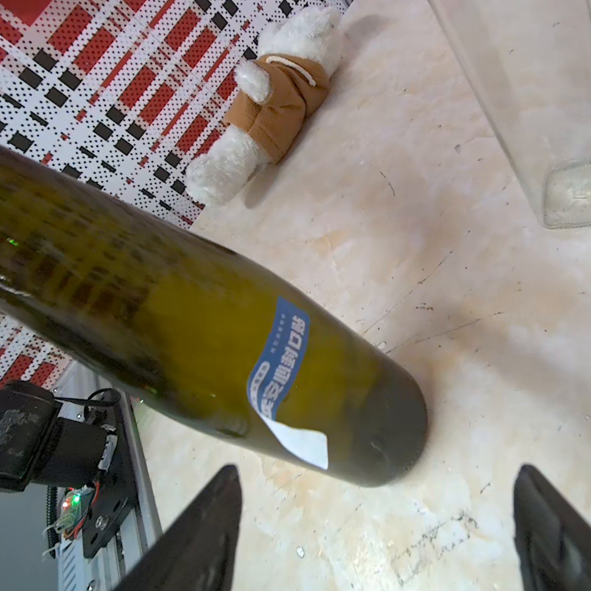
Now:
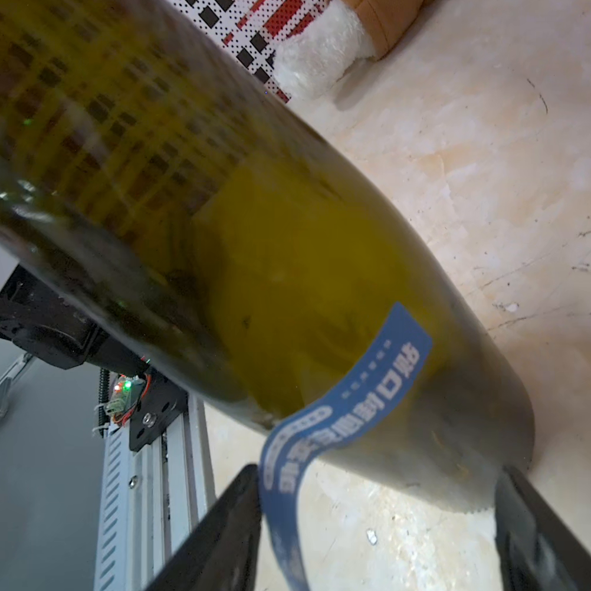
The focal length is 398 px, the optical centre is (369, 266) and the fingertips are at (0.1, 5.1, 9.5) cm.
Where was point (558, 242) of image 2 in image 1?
[406, 291]
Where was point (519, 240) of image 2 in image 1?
[383, 294]
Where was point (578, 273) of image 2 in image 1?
[420, 311]
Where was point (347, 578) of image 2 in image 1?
out of view
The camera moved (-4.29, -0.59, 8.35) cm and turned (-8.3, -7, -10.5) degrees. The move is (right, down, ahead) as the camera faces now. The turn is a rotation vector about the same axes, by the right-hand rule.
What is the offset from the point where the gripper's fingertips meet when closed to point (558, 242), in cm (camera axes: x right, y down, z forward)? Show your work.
Match in image 1: (406, 291)
Lens distortion: small
Corrected for the turn = (406, 291) rotated by (8.3, 7, 10.5) degrees = (456, 244)
Disparity in x = 456 - 558 = -102 px
Pixels from centre = 456 - 369 = 87 px
Depth = (focal length * move right - pixels from centre * move ahead) / disparity = (398 * (-4.29) - 87 * 8.35) / (-102) = (-1707.42 - 726.45) / (-102) = -2433.87 / (-102) = 23.9 cm
Right of the camera = (x - centre x) * depth / focal length = (558 - 369) * 23.9 / 398 = 11.3 cm
Down from the camera = (y - centre y) * depth / focal length = (242 - 266) * 23.9 / 398 = -1.4 cm
Offset = (right, down, depth) - fingertips = (11.3, -1.4, 23.9) - (0.1, 5.1, 9.5) = (11.2, -6.5, 14.4) cm
If I closed now, would that point be between the fingertips? no
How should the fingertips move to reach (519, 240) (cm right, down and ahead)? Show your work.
Match in image 1: (383, 294)
Lens distortion: small
Corrected for the turn = (383, 294) rotated by (8.3, 7, 10.5) degrees = (432, 243)
Disparity in x = 432 - 519 = -87 px
Pixels from centre = 432 - 369 = 63 px
Depth = (focal length * move right - pixels from centre * move ahead) / disparity = (398 * (-4.29) - 63 * 8.35) / (-87) = (-1707.42 - 526.05) / (-87) = -2233.47 / (-87) = 25.7 cm
Right of the camera = (x - centre x) * depth / focal length = (519 - 369) * 25.7 / 398 = 9.7 cm
Down from the camera = (y - centre y) * depth / focal length = (240 - 266) * 25.7 / 398 = -1.7 cm
Offset = (right, down, depth) - fingertips = (9.7, -1.7, 25.7) - (0.1, 5.1, 9.5) = (9.6, -6.8, 16.2) cm
If I closed now, would that point be between the fingertips? no
